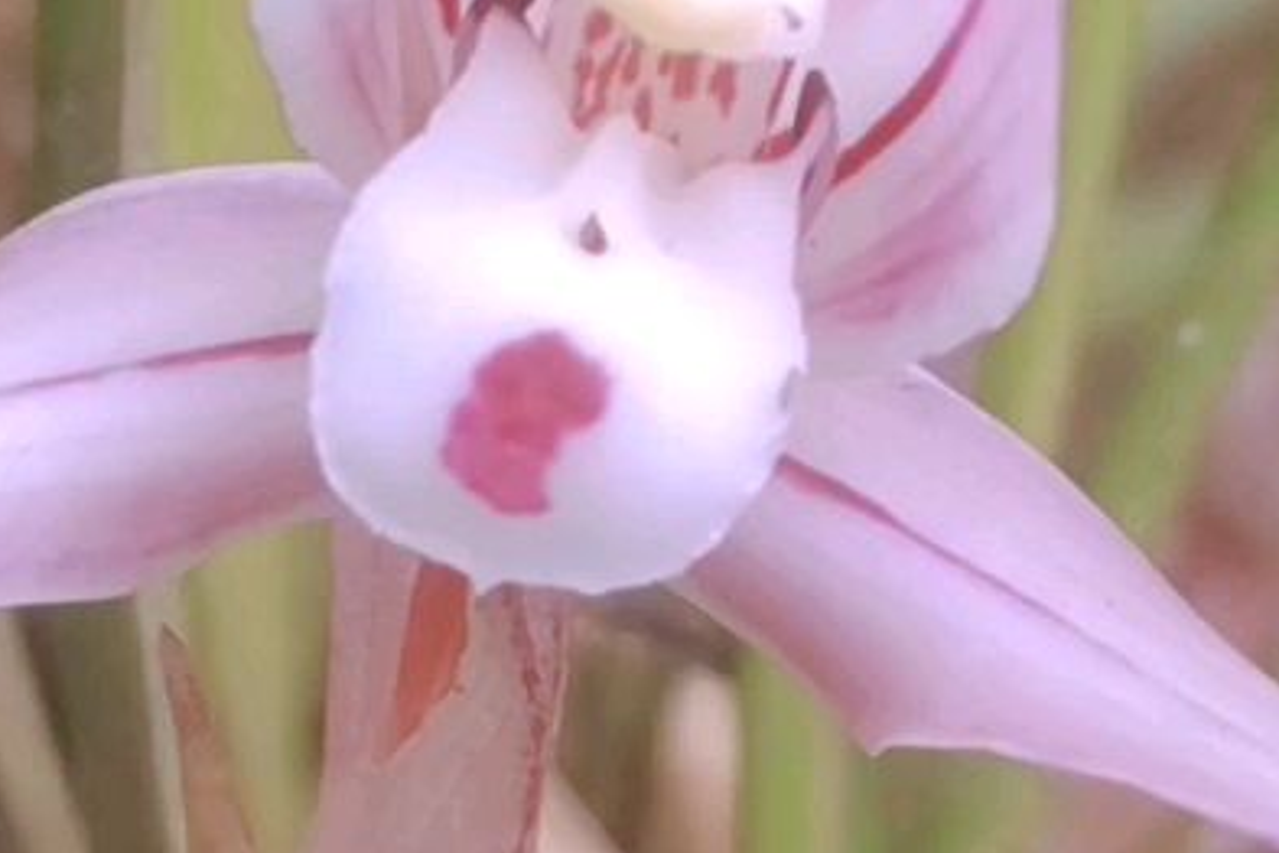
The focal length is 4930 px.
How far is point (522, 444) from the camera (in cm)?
10.6
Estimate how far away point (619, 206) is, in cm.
11.3
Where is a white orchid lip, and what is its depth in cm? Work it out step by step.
Position in the image: (558, 336)
Edges: (522, 24), (541, 587)
Apparent span = sqrt((541 - 522)^2 + (587 - 24)^2) = 563 px
True span ≈ 1.2 cm
Depth = focal length * true span / apparent span = 4930 * 1.2 / 563 = 10.5 cm
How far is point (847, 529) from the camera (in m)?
0.117
